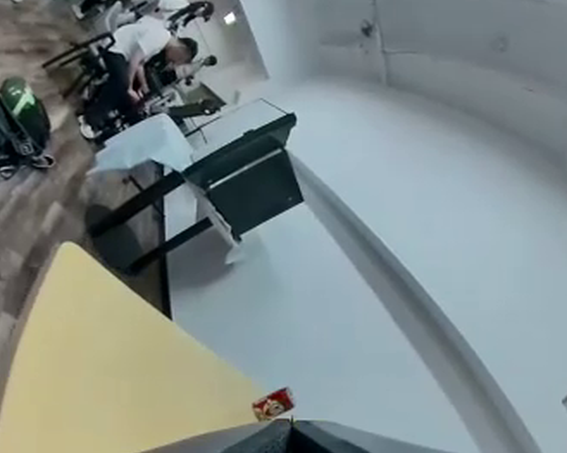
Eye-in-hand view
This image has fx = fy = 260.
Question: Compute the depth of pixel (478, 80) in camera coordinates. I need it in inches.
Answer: Approximately 75.6 in.

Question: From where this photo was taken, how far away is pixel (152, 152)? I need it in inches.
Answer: It's roughly 48.4 in from the lens.

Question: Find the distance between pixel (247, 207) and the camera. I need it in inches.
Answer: Somewhere near 58.7 in.

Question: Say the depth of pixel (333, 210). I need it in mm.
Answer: Pixel (333, 210) sits about 1911 mm away.

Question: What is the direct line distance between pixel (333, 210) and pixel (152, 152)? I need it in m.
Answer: Somewhere around 1.234 m.

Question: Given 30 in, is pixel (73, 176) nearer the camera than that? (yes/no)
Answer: no

